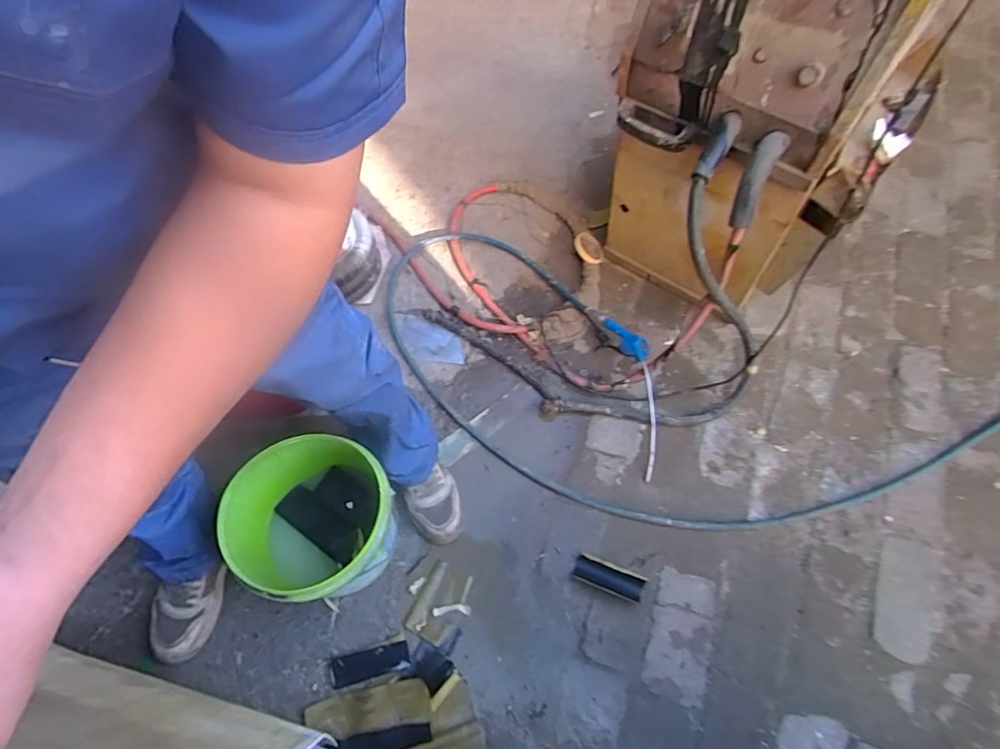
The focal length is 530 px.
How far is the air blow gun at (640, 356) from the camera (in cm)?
119.3
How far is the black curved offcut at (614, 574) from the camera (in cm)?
102.5
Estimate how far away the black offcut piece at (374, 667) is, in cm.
96.0
